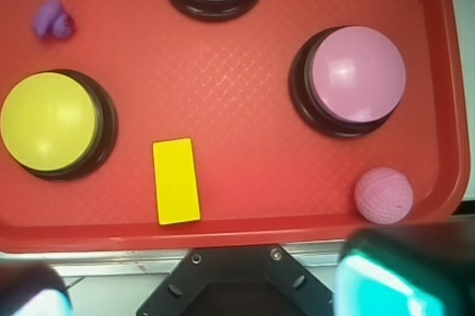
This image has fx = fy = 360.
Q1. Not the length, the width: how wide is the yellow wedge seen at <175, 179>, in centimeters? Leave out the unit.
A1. 2.9

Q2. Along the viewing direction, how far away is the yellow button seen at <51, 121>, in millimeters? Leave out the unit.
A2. 244

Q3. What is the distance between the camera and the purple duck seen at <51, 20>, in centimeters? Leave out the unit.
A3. 25.9

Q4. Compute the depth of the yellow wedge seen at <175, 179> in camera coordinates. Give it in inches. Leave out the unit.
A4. 10.3

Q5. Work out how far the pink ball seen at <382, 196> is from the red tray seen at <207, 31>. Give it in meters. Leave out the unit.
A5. 0.179

